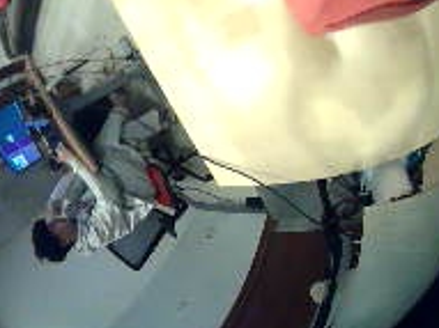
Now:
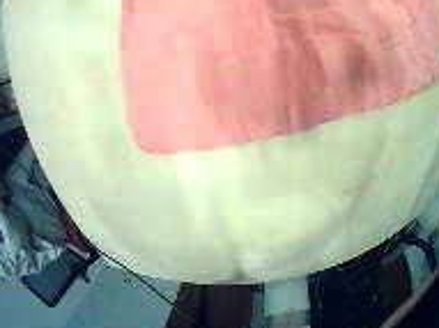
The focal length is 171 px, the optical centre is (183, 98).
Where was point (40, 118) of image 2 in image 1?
[164, 30]
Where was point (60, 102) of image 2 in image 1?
[191, 3]
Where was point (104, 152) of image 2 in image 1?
[238, 29]
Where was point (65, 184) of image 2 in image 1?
[189, 88]
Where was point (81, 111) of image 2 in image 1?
[214, 1]
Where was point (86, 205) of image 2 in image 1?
[211, 102]
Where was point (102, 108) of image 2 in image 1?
out of view
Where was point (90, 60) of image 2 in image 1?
out of view
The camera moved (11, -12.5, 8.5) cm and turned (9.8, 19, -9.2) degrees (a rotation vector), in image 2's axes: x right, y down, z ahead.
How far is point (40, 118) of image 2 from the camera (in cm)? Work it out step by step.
Match in image 1: (164, 30)
Lens distortion: too large to triangulate
Depth ~ 23.0 cm
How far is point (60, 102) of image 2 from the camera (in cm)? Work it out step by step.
Match in image 1: (191, 3)
Lens distortion: too large to triangulate
Depth ~ 20.6 cm
